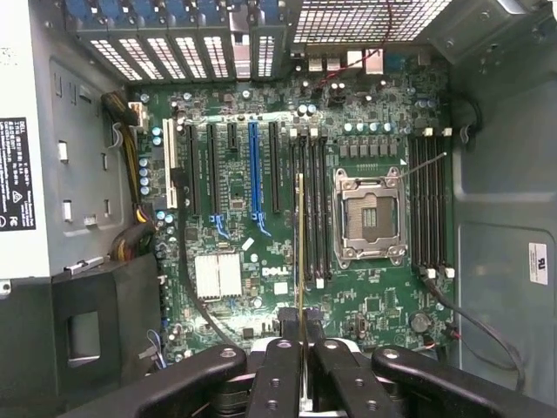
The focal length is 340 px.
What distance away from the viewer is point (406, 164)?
356 mm

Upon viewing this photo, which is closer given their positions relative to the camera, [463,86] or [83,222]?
[83,222]

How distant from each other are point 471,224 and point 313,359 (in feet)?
0.952

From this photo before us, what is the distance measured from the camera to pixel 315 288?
35.5cm

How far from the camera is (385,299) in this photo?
1.183ft

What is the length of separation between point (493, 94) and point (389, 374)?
29.2 cm

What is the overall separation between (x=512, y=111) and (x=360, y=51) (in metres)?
0.139

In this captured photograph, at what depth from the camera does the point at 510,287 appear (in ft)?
0.936

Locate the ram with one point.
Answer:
(300, 245)

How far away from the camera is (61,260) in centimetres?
21.1

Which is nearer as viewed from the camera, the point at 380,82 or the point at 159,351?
the point at 159,351

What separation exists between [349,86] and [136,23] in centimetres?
20.8

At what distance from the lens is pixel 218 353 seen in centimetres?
10.0

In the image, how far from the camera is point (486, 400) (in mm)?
78

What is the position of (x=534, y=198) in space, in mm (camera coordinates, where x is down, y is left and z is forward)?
(-11, -193, 254)

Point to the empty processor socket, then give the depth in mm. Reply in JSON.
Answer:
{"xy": [370, 217], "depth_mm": 353}

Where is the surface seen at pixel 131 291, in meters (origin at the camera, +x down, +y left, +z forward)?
(0.058, 0.109, 0.256)

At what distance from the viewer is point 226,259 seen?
342mm

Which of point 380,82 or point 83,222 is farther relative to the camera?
point 380,82
